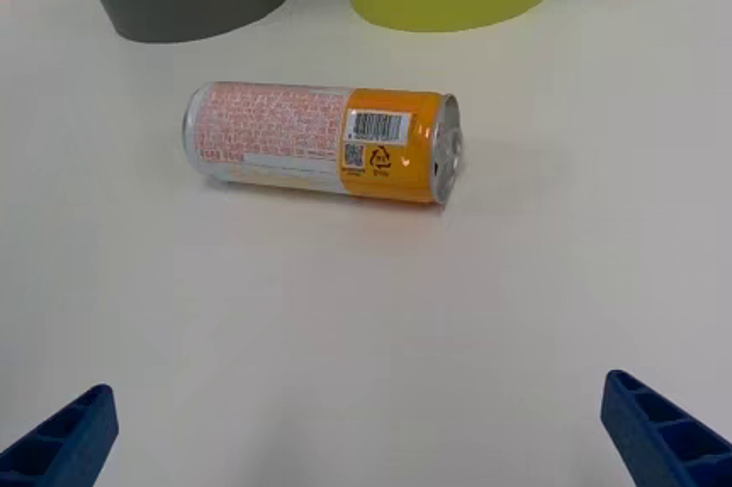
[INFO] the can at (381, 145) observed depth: 30.3 centimeters
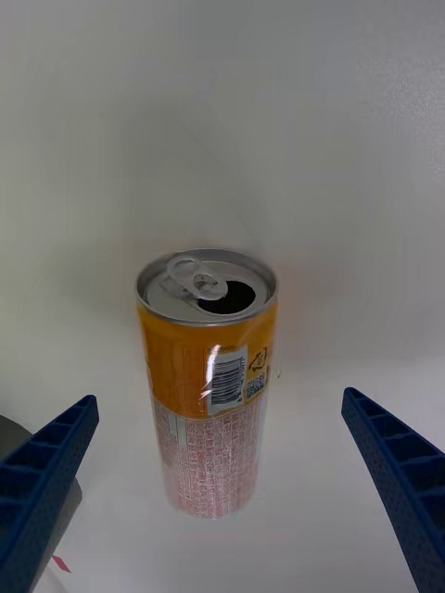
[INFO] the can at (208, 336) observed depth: 11.6 centimeters
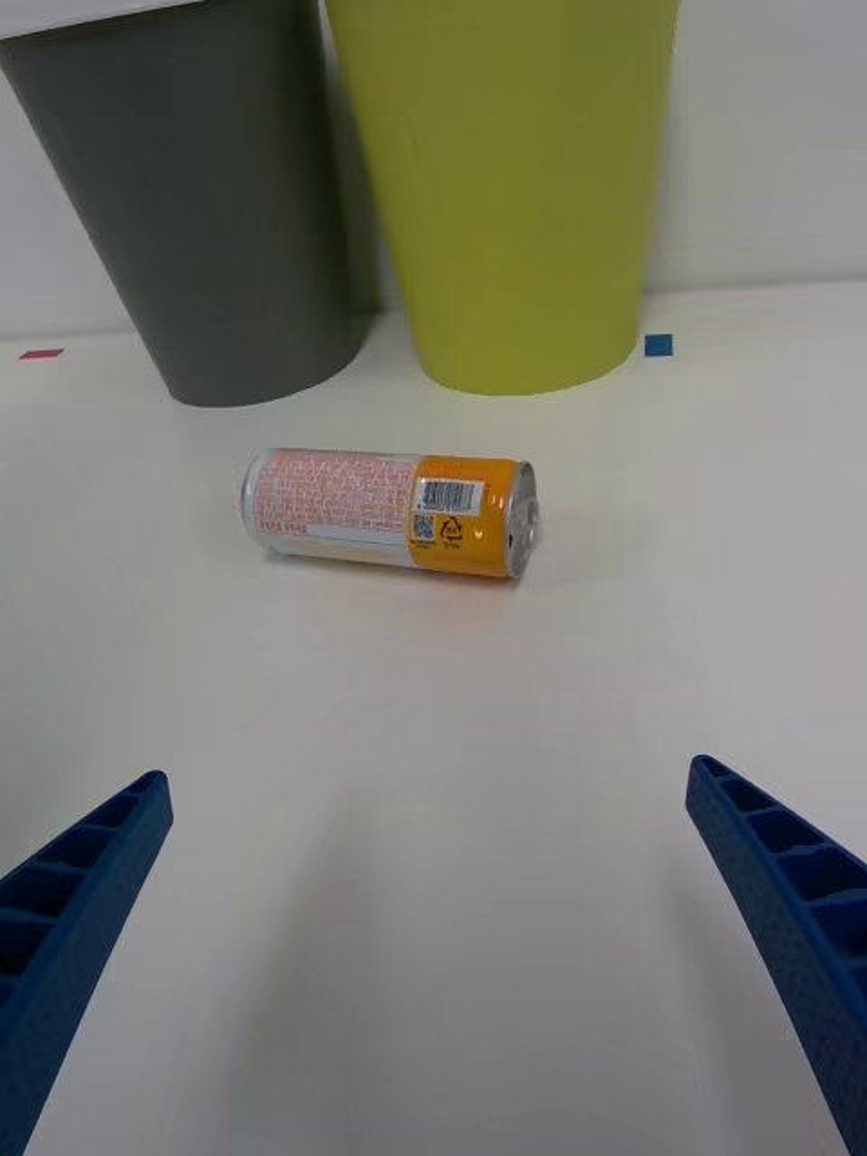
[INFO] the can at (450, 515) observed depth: 30.3 centimeters
